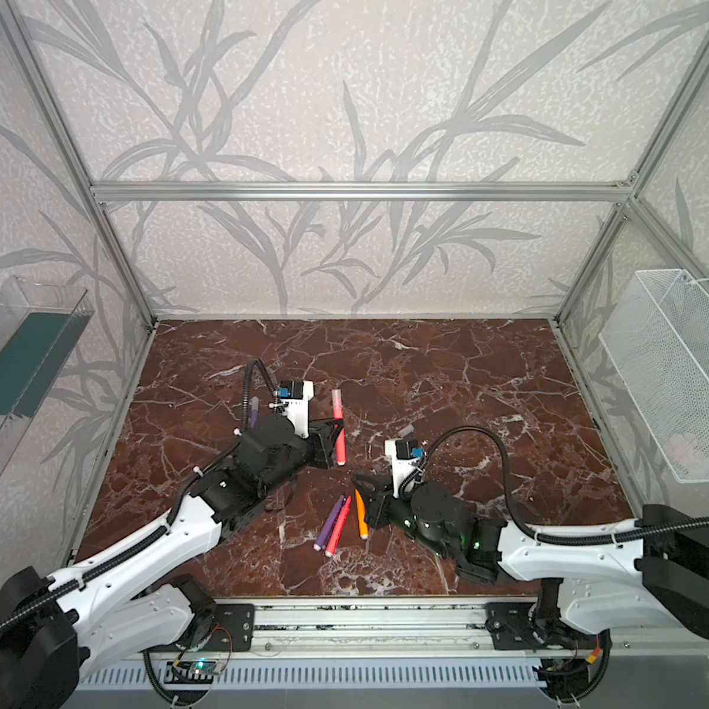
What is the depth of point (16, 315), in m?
0.772
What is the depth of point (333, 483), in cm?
93.0
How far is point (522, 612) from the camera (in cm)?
76.1
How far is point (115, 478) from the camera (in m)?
0.936
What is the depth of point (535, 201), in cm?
101.8
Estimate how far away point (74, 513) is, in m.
0.936
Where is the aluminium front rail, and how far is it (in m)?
(283, 628), 0.765 m
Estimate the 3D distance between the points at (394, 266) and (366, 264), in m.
0.076
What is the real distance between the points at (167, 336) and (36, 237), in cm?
42.6
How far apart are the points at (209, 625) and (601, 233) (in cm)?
117.2
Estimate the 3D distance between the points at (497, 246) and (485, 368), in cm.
31.4
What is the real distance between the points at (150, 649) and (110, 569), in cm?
38.7
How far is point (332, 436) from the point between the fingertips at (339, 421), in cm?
3.7
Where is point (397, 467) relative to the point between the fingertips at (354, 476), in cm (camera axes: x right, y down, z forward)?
6.8, -3.6, -7.8
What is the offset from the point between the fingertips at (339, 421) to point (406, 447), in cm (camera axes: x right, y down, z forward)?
10.7, 2.9, -8.2
